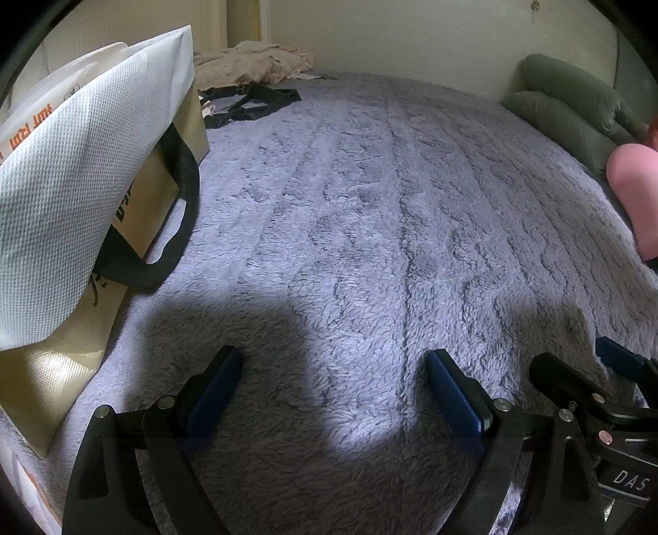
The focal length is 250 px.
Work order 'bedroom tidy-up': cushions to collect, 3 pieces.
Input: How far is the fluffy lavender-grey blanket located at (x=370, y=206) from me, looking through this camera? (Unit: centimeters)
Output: The camera is 17.5 cm from the fluffy lavender-grey blanket located at (x=370, y=206).
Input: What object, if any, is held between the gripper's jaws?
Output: Nothing, it is empty
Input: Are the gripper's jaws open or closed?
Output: They are open
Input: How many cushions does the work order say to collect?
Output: The work order says to collect 3 pieces.
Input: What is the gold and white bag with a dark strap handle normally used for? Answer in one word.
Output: Carrying
